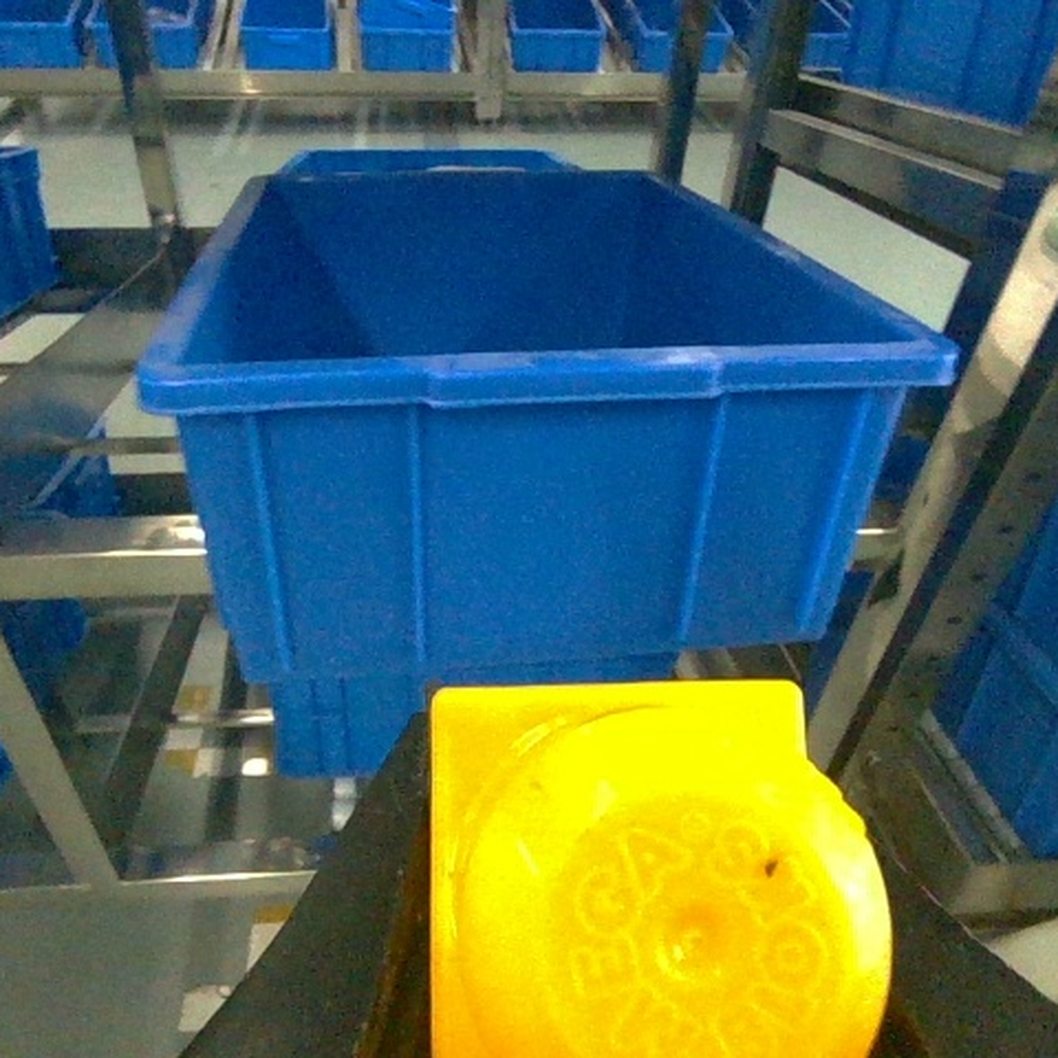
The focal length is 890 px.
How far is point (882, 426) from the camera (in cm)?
41.9
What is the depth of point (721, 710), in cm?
7.6
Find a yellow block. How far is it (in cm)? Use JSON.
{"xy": [662, 891], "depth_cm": 6.2}
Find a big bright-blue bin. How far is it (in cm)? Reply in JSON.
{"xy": [510, 417], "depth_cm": 38.4}
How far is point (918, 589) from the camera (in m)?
0.745
